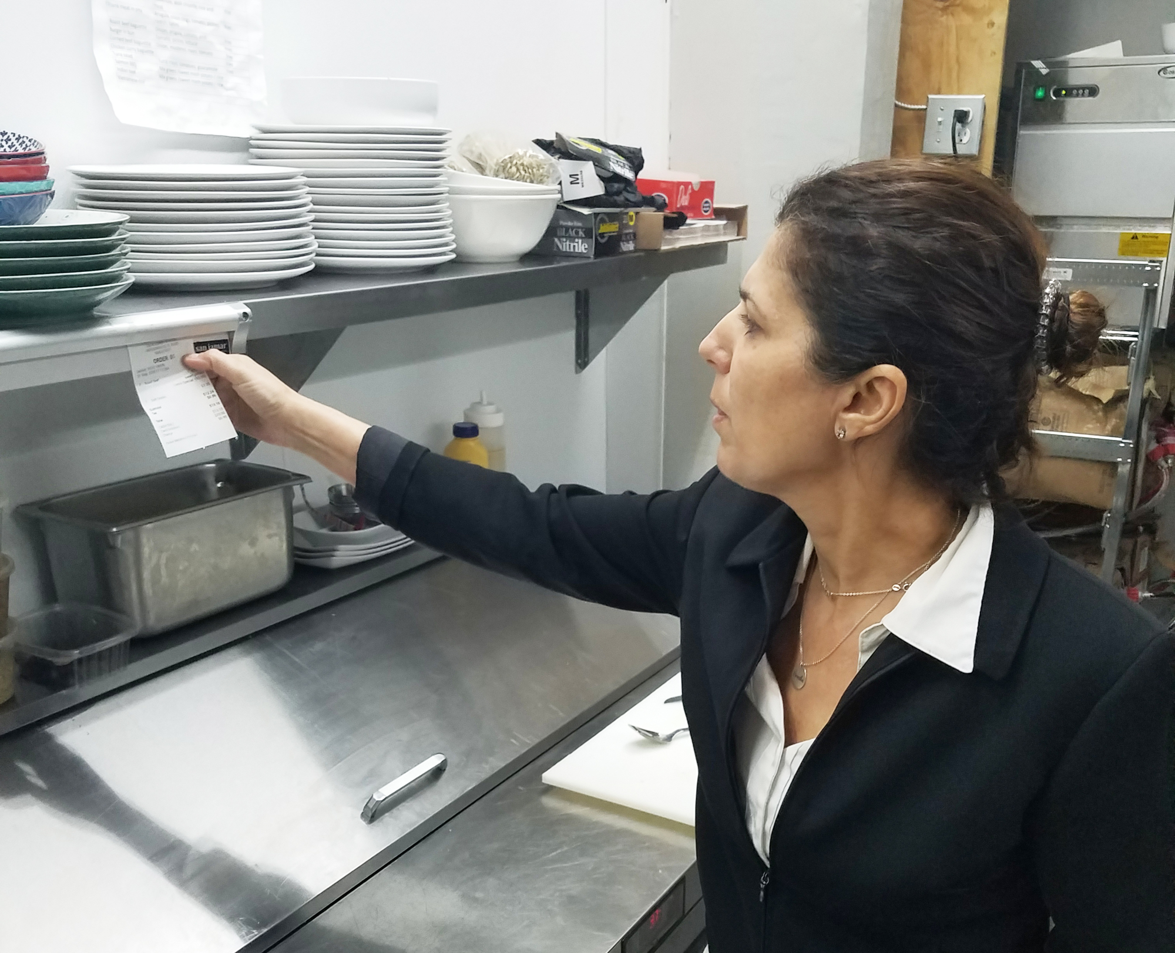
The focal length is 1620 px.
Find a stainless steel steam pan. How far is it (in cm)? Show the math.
Location: (173, 540)
Endpoints: (50, 556), (290, 526)
Apparent size = sqrt((290 - 50)^2 + (556 - 526)^2) = 242 px
Real size ≈ 29.1 cm
Depth = focal length * real size / apparent size = 1620 * 29.1 / 242 = 194.8 cm
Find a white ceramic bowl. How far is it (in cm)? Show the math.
Location: (359, 101)
Endpoints: (282, 98), (436, 103)
Apparent size = sqrt((436 - 282)^2 + (103 - 98)^2) = 154 px
Real size ≈ 17.6 cm
Depth = focal length * real size / apparent size = 1620 * 17.6 / 154 = 185.1 cm
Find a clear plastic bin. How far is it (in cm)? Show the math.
Location: (71, 645)
Endpoints: (15, 649), (134, 634)
Apparent size = sqrt((134 - 15)^2 + (649 - 634)^2) = 120 px
Real size ≈ 13.9 cm
Depth = focal length * real size / apparent size = 1620 * 13.9 / 120 = 187.7 cm
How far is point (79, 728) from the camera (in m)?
1.849
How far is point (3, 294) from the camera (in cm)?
145.5
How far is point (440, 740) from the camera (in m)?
1.944
